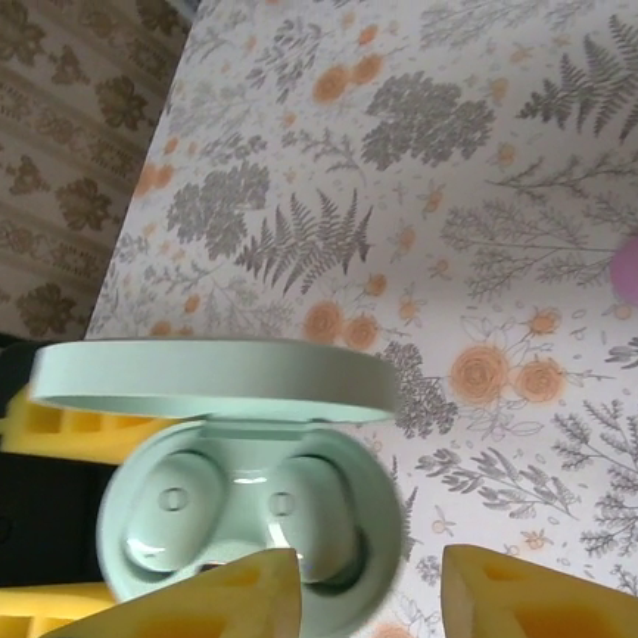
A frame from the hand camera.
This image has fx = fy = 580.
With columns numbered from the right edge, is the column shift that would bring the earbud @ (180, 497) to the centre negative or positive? negative
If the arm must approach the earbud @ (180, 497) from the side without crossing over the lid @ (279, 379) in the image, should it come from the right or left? left
